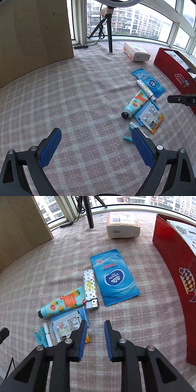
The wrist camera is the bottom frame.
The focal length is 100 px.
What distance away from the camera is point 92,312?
17.0cm

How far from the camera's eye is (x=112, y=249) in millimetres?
218

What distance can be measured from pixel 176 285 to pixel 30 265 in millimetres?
444

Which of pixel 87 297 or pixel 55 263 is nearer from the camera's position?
pixel 87 297

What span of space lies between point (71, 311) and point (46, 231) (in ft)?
1.100

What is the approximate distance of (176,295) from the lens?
145mm

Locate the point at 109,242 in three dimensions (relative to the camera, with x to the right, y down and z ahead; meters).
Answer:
(0.031, -0.140, 0.232)

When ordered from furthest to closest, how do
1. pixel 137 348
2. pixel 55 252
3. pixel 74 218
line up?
1. pixel 74 218
2. pixel 55 252
3. pixel 137 348

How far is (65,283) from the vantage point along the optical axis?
208 millimetres

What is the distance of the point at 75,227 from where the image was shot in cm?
31.0

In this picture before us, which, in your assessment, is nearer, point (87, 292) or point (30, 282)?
point (87, 292)

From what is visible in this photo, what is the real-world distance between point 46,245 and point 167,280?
0.406 m

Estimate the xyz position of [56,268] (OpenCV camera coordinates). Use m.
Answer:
(-0.110, -0.068, 0.234)

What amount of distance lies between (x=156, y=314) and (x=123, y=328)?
0.064 meters

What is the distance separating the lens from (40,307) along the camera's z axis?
19.9 cm

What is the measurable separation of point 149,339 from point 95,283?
0.142m

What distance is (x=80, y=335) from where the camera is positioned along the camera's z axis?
0.084m

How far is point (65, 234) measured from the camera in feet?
0.993

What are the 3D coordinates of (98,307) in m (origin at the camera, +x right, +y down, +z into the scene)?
(0.000, 0.025, 0.170)

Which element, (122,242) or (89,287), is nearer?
(89,287)

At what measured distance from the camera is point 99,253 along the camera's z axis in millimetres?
216

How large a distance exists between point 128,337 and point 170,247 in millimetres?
188

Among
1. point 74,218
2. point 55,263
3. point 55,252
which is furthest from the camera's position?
point 74,218
